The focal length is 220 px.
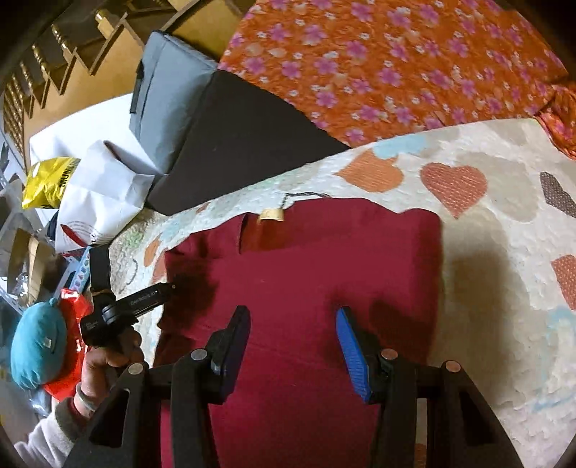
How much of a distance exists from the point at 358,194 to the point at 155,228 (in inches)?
24.40

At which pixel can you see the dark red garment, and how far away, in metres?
(306, 273), 0.216 metres

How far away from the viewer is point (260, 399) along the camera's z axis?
0.586 ft

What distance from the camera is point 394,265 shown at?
0.563 feet

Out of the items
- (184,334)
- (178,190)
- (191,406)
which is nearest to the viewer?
(191,406)

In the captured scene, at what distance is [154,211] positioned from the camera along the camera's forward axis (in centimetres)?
66.2

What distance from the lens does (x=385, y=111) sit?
0.921ft

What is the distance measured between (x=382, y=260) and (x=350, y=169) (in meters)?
0.189

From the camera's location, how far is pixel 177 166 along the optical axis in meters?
0.485

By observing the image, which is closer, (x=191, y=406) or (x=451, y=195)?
(x=191, y=406)

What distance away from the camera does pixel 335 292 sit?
18.8 cm

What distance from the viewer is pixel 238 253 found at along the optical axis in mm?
320

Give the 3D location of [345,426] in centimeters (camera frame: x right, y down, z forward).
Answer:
(4.4, 13.6, 13.3)

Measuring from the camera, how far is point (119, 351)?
0.185 meters

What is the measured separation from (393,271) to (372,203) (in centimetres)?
9.3

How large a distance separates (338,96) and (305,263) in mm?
274

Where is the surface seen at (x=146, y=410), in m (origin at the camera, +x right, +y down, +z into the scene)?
(-0.049, 0.053, 0.049)

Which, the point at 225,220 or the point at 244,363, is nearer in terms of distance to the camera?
the point at 244,363

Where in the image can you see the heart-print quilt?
[496, 230]
